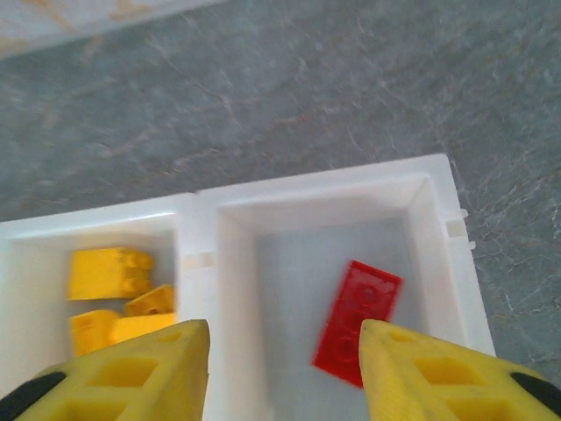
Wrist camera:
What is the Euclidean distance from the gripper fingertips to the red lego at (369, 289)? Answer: About 110 mm straight-line.
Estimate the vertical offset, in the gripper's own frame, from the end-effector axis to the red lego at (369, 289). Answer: Move the gripper 53 mm down.
